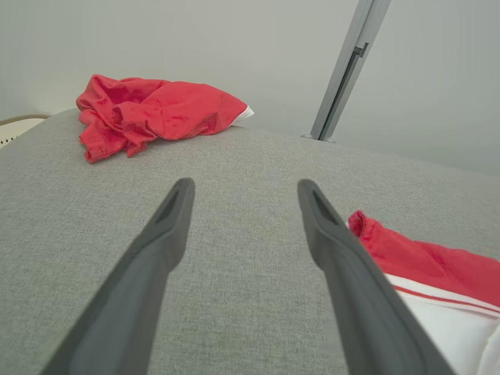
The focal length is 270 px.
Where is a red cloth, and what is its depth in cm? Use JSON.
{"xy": [138, 110], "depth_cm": 33.9}
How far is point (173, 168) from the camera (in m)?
0.322
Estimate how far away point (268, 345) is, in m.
0.185
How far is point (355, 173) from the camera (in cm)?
38.8
